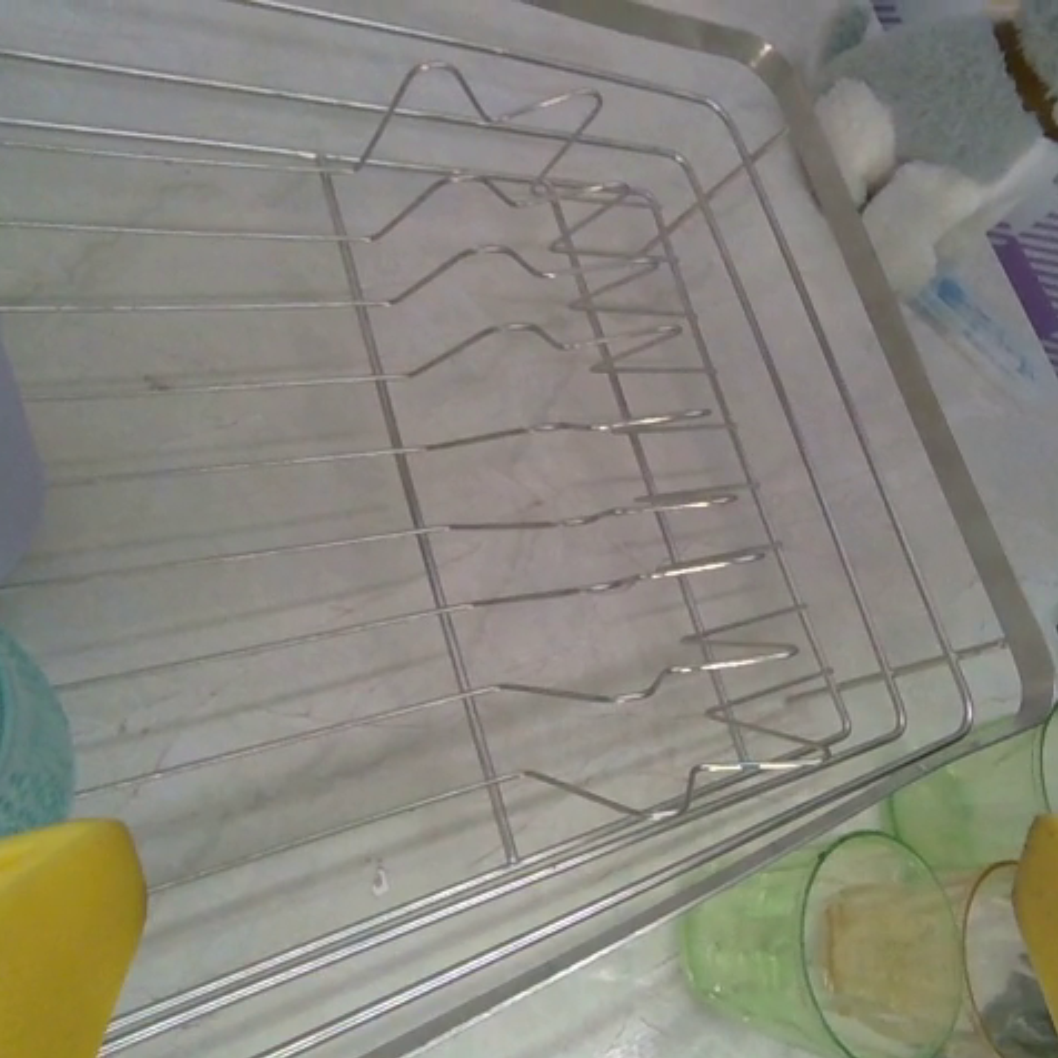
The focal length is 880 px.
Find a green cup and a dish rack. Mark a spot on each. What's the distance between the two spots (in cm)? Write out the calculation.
Green cup: at (832, 950), depth ≈ 31.2 cm
Dish rack: at (516, 561), depth ≈ 35.4 cm
Offset in the image plane ≈ 18.1 cm
Depth offset = 35.4 − 31.2 = 4.2 cm
Distance = √(offset in the image plane² + depth offset²) = √(18.1² + 4.2²) = 18.6 cm
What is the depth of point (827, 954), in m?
0.312
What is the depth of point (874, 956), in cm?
30.6
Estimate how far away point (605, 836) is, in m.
0.331
